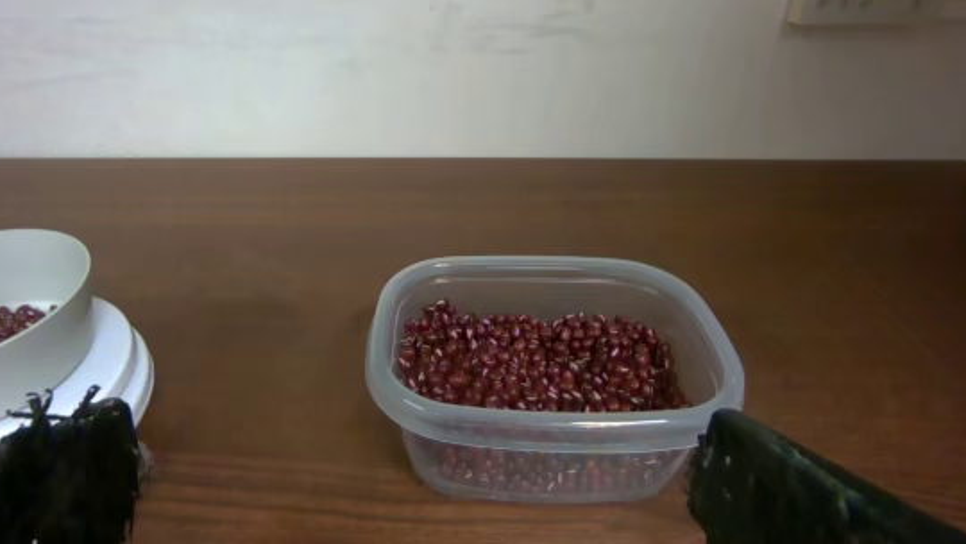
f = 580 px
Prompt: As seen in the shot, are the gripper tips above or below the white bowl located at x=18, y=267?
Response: below

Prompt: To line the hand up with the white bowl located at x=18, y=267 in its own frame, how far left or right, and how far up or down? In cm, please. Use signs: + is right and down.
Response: (-23.3, 8.9)

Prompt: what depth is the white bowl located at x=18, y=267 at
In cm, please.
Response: 32.8

